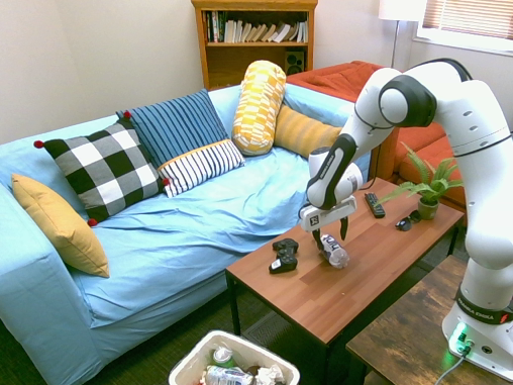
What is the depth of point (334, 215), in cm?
130.7
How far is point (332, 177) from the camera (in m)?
1.044
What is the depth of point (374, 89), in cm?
89.4
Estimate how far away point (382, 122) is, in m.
0.928
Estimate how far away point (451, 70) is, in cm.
81.0
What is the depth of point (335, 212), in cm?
130.4
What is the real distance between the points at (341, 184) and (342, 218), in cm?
24.7
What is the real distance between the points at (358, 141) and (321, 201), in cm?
20.5
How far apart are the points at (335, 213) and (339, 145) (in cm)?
35.6
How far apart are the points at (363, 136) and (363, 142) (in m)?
0.015
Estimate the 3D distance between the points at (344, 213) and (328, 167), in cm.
31.6
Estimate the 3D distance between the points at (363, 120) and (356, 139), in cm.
4.8
